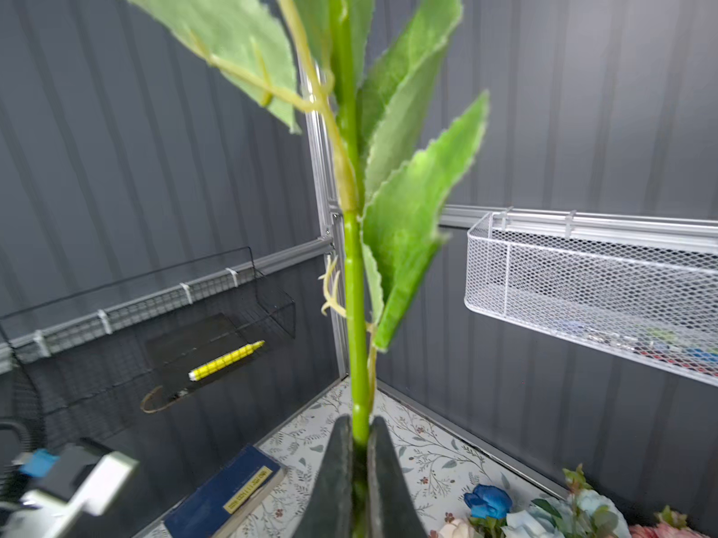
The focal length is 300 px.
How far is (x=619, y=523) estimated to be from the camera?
42.6 cm

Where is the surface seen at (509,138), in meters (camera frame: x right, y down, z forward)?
(0.230, -0.187, 0.455)

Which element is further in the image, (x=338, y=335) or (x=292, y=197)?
(x=338, y=335)

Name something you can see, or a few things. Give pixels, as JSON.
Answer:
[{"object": "leaves", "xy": [408, 223]}]

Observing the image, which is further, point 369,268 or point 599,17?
point 599,17

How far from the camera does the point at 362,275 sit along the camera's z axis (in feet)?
0.245

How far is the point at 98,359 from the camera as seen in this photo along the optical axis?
50.5cm

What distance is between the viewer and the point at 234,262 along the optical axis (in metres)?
0.643

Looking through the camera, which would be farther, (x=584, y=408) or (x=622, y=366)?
(x=584, y=408)

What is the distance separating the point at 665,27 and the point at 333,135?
47.0 cm

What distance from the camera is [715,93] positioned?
0.306 meters

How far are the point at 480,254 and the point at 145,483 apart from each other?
0.743 meters

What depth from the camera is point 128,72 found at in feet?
1.546

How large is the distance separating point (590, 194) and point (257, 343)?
1.844ft

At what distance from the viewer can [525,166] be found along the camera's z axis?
45.2 centimetres

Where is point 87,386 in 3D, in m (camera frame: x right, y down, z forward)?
(-0.443, 0.179, 0.500)

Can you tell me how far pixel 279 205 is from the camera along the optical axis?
27.25 inches

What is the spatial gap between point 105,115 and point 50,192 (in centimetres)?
13.2
